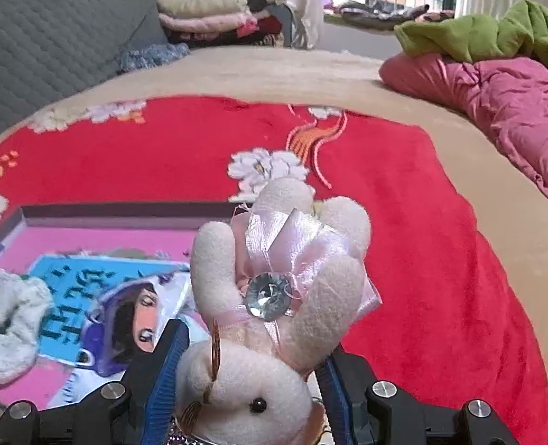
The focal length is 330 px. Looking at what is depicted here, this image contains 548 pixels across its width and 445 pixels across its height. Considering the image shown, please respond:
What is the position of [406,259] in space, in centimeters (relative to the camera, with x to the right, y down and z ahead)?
(12.0, 3.2, 27.7)

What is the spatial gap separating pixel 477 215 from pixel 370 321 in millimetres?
250

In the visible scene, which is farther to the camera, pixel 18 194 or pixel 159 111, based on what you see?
pixel 159 111

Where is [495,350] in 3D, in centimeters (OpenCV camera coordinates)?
(17.5, 9.5, 19.6)

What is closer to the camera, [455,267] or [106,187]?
[455,267]

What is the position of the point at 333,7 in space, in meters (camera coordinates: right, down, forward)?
(0.565, -1.960, 2.463)

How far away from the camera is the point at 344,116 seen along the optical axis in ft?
1.832

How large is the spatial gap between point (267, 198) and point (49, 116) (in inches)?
28.14

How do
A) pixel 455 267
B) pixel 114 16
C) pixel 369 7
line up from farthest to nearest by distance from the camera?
pixel 369 7 > pixel 114 16 > pixel 455 267

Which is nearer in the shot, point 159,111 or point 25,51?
point 159,111

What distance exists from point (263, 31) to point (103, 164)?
169.1cm

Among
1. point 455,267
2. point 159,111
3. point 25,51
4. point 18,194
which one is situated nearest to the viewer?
point 455,267

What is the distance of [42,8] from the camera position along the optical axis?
26.50 inches

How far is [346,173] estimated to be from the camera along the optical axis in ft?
1.308

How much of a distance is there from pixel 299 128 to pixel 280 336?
1.476 feet

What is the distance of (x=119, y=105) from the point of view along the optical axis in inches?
23.94

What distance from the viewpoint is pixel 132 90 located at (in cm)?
79.9

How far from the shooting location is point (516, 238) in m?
0.332

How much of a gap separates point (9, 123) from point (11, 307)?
763 millimetres

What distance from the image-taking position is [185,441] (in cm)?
8.3

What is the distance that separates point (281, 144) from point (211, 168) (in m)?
0.113

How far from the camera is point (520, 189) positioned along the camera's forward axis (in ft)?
1.467

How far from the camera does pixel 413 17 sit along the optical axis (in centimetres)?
221.6
